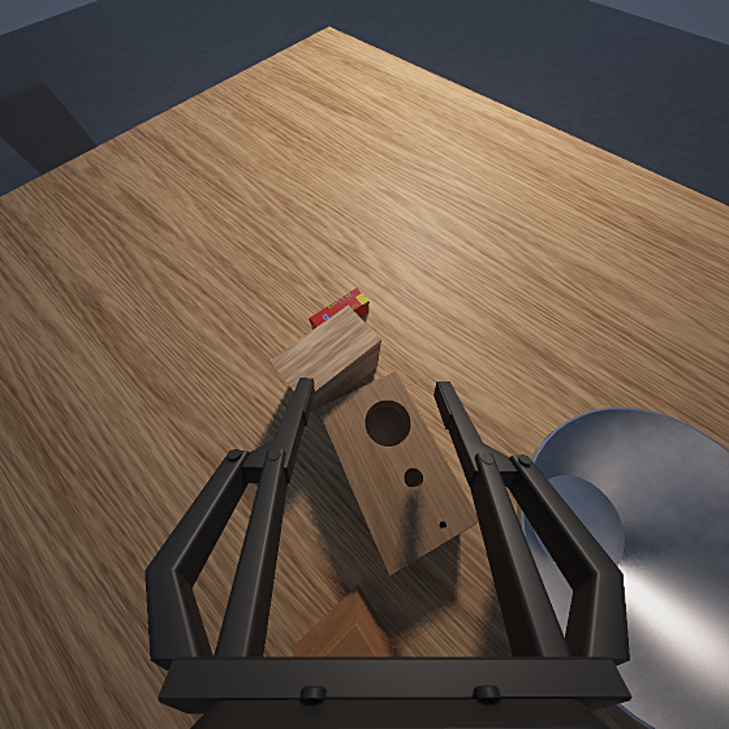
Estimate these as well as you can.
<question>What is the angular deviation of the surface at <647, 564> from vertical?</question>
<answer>Roughly 40 deg</answer>
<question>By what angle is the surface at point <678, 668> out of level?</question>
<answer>Roughly 58 deg</answer>
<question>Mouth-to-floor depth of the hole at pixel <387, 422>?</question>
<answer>Roughly 2.6 cm</answer>
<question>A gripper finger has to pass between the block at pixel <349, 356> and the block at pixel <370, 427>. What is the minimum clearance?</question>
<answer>Roughly 0.5 cm</answer>
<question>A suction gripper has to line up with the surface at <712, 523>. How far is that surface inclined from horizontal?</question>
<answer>Roughly 57 deg</answer>
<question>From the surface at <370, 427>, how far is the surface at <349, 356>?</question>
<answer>Roughly 6.3 cm</answer>
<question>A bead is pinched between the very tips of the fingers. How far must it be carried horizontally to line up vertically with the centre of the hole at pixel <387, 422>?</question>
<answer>Roughly 1.8 cm</answer>
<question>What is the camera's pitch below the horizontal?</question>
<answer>Roughly 69 deg</answer>
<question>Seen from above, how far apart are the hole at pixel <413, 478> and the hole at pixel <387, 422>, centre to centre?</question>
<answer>Roughly 3.9 cm</answer>
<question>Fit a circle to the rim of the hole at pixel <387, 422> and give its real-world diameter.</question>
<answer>Roughly 3.2 cm</answer>
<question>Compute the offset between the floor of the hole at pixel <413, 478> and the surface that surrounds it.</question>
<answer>Roughly 1.3 cm</answer>
